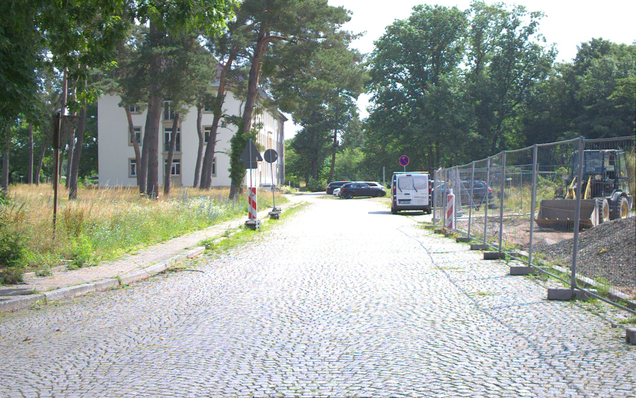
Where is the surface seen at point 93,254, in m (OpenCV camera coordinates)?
(-4.01, 1.06, 20.48)

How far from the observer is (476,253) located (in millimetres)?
23119

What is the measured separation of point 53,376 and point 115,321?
362 cm

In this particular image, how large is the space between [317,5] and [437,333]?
2224 inches

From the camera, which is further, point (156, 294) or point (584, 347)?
point (156, 294)

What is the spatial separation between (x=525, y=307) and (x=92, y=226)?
12682 millimetres

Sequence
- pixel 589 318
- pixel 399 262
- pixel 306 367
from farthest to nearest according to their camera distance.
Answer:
pixel 399 262, pixel 589 318, pixel 306 367

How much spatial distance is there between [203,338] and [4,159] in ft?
27.5

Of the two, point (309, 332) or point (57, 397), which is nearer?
point (57, 397)

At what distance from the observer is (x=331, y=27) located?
2627 inches

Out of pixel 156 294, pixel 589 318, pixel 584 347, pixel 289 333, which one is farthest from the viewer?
pixel 156 294

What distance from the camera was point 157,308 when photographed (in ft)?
45.0

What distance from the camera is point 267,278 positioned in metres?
17.3

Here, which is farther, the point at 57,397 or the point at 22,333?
the point at 22,333

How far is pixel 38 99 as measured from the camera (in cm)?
1682

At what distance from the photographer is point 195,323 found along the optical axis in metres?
11.9

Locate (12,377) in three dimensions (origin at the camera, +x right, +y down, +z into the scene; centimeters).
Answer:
(-235, 140, 879)

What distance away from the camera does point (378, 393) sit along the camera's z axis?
7981 mm

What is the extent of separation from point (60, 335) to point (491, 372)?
4.62 metres

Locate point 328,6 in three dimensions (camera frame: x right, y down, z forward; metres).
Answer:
(0.75, -11.02, 66.98)

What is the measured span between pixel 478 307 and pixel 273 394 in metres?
5.65

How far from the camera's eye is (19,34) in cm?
1758

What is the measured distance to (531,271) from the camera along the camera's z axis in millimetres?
17374
